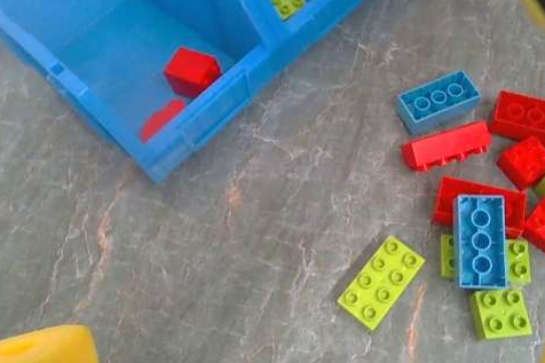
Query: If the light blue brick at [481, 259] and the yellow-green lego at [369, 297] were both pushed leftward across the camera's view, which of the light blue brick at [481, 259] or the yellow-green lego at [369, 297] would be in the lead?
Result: the yellow-green lego
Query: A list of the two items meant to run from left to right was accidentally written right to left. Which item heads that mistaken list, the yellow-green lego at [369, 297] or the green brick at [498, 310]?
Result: the green brick
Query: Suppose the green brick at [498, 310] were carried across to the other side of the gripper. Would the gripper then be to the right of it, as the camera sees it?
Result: yes
